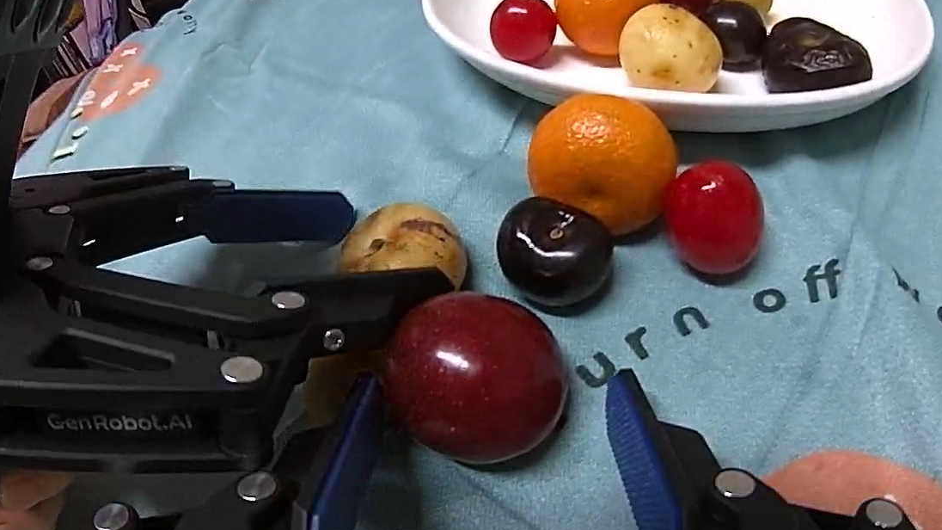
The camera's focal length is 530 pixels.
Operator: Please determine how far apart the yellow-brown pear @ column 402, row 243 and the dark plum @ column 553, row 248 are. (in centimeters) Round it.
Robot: 4
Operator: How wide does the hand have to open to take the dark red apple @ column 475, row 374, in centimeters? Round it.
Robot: 4
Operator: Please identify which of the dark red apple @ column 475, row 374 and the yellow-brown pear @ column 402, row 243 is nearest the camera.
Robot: dark red apple
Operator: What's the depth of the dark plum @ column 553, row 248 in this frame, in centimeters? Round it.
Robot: 14
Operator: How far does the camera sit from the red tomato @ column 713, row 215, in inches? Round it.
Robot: 5
